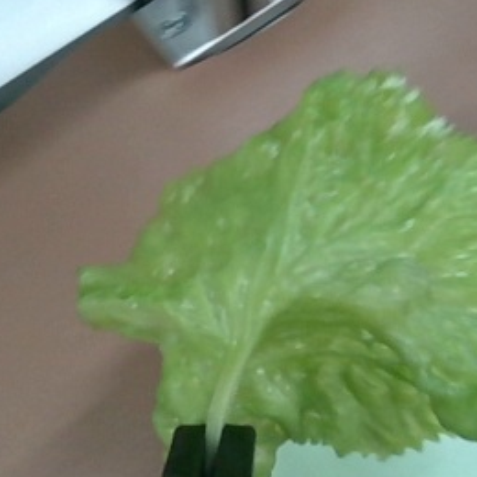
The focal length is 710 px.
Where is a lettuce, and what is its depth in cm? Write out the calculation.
Location: (358, 283)
Endpoints: (249, 139), (442, 434)
Apparent span = sqrt((442 - 249)**2 + (434 - 139)**2) = 353 px
Actual span ~ 9.2 cm
Depth = focal length * actual span / apparent span = 710 * 9.2 / 353 = 18.5 cm
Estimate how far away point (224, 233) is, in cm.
18.4
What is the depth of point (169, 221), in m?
0.192
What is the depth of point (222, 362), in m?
0.168
